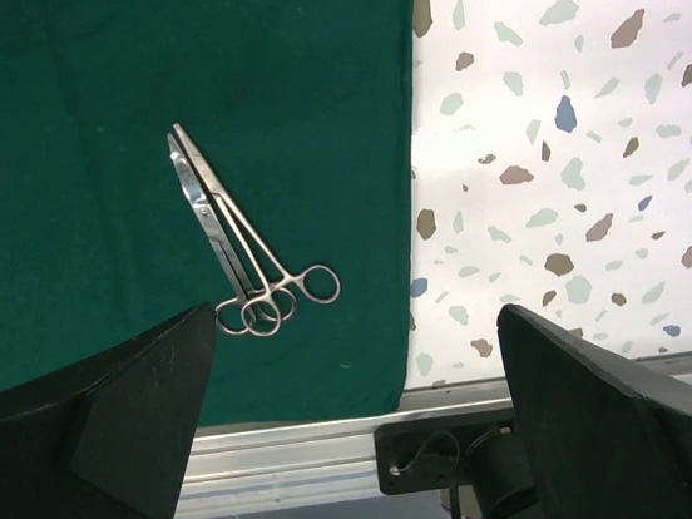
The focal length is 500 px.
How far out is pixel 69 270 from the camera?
0.999ft

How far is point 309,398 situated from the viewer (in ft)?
1.178

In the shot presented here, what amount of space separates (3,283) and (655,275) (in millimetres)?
427

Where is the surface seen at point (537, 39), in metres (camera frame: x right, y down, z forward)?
(0.104, -0.120, 0.263)

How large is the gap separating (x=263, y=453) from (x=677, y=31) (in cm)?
39.0

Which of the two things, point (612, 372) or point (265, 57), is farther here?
point (265, 57)

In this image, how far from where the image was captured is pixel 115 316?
32.0 cm

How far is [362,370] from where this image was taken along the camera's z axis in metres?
0.352

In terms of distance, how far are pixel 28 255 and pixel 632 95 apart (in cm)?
37.0

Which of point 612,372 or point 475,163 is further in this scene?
point 475,163

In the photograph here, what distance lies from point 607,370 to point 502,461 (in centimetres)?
29.5

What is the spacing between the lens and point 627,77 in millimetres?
274

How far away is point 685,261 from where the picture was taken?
0.330 meters

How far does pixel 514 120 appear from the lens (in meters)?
0.281

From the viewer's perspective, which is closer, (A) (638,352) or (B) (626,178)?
(B) (626,178)

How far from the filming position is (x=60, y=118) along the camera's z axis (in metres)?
0.266

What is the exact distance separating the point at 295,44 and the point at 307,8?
0.061 ft

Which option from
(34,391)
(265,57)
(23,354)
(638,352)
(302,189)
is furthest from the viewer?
(638,352)

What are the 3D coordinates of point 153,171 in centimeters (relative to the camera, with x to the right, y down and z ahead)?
(-10.9, -5.0, 28.1)

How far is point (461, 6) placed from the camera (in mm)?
254

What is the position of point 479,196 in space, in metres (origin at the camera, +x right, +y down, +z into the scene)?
(0.082, -0.039, 0.301)

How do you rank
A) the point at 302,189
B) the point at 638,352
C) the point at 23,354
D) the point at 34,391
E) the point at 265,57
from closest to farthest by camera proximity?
1. the point at 34,391
2. the point at 265,57
3. the point at 302,189
4. the point at 23,354
5. the point at 638,352

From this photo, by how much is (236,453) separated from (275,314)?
0.132 m
